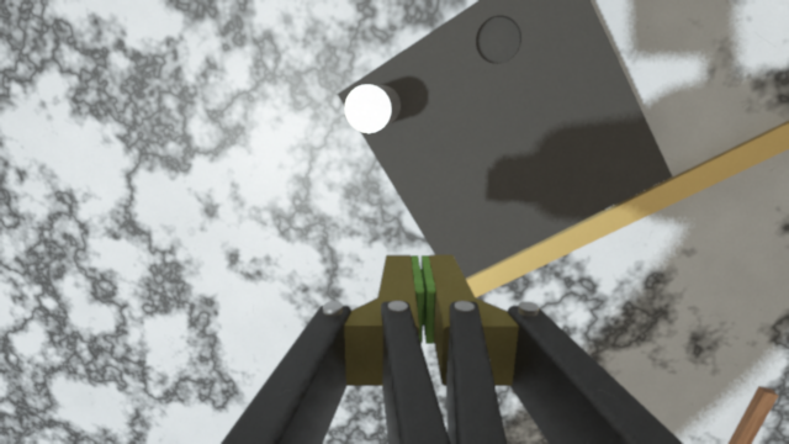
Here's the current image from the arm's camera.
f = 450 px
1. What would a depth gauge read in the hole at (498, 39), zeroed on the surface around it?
0.6 cm
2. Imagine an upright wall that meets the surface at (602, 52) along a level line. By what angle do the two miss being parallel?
90 deg
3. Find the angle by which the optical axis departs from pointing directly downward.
18 deg
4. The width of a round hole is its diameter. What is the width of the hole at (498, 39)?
2.2 cm
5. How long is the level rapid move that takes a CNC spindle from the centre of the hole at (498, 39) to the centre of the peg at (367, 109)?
6.6 cm
